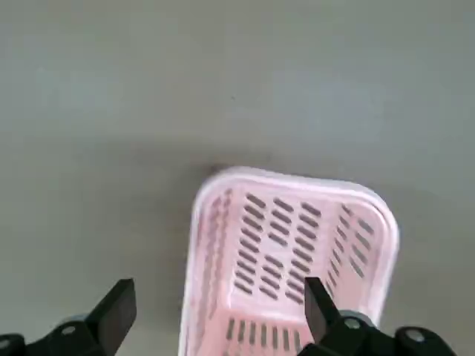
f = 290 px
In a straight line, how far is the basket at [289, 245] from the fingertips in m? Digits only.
0.300
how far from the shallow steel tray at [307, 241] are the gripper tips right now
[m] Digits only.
not found
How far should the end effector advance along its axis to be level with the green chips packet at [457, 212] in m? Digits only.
green chips packet not found
